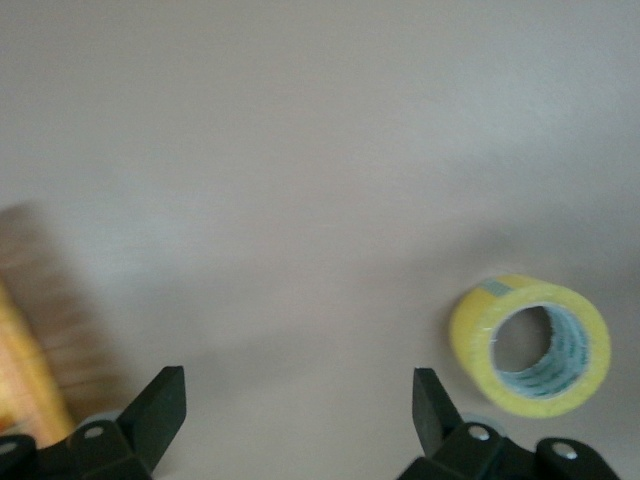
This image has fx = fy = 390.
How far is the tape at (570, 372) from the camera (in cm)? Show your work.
Physical span ~ 10.8 cm
Opposite edges: (477, 385), (587, 300)
Span in pixels = sqrt((587 - 477)**2 + (385 - 300)**2) = 139 px
Distance from the camera = focal length * physical span / span in pixels = 390 * 10.8 / 139 = 30.3 cm
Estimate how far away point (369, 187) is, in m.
0.341
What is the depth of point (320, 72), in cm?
33.4
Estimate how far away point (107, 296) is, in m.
0.353
